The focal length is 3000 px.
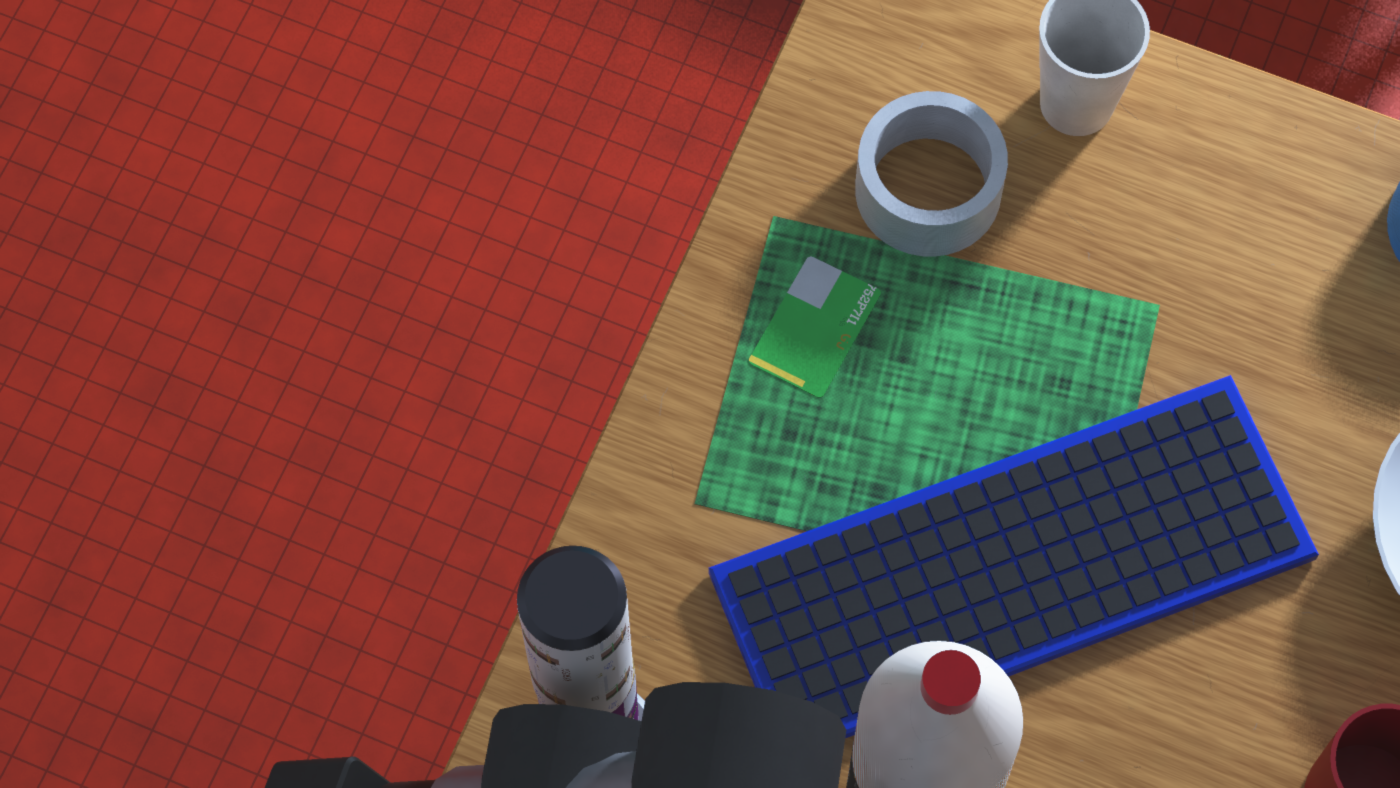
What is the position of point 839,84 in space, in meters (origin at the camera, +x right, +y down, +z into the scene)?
(0.093, -0.207, 2.008)

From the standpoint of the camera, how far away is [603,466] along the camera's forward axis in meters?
1.906

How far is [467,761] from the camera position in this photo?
6.018ft

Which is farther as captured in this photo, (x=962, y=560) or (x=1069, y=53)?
(x=1069, y=53)

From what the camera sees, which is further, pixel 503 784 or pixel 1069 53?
pixel 1069 53

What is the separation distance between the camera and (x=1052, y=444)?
189.6 cm

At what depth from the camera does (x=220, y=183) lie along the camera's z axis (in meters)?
2.658

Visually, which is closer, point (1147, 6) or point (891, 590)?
point (891, 590)

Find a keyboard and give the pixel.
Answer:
(1023,552)

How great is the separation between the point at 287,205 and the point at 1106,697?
1.071 meters

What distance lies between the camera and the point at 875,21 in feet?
6.646

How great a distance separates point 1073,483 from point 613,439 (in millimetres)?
293

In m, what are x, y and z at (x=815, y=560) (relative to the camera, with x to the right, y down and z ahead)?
(0.072, 0.104, 1.864)

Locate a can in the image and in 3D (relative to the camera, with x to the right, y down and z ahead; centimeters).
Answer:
(576,629), at (-5.9, 11.3, 143.4)

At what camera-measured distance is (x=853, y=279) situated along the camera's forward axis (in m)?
1.952

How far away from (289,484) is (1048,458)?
0.874m

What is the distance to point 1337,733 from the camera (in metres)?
1.752

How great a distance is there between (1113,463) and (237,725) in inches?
35.36

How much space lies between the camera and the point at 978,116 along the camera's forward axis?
6.376 feet
